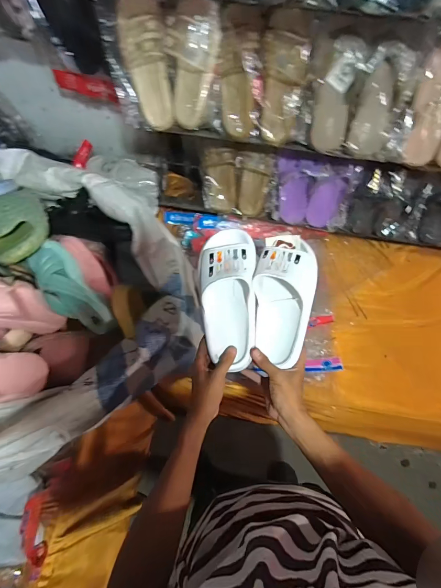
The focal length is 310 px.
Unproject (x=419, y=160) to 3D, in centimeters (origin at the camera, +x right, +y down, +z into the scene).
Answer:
(42.0, -28.1, 65.4)

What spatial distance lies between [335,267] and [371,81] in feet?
1.545

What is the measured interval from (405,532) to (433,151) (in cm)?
68.1

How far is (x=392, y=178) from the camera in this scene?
0.792m

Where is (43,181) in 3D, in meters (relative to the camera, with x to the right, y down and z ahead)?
(-0.378, -0.240, 0.687)

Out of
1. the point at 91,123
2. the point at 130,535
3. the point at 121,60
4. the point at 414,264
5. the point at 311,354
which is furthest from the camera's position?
the point at 91,123

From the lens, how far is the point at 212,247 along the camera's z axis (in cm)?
53.7

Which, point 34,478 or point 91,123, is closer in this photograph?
point 34,478

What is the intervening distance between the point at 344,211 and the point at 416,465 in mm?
1177

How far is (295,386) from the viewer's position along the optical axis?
0.475 m

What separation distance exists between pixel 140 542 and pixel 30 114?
1.394 meters

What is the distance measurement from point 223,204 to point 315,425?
0.651 meters

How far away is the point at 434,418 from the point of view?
32.36 inches

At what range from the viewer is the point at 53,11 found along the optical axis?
70.9cm

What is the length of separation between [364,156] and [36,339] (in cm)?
80.8

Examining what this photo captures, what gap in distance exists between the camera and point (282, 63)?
0.619 m

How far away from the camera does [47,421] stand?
0.487 metres

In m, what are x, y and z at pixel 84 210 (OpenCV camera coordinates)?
(-0.272, -0.166, 0.639)

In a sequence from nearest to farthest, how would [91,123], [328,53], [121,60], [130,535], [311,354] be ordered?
[130,535]
[328,53]
[121,60]
[311,354]
[91,123]

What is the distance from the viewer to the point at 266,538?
319 millimetres

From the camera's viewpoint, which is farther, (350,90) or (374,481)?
(350,90)

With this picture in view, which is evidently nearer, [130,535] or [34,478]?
[130,535]

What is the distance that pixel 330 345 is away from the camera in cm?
82.4
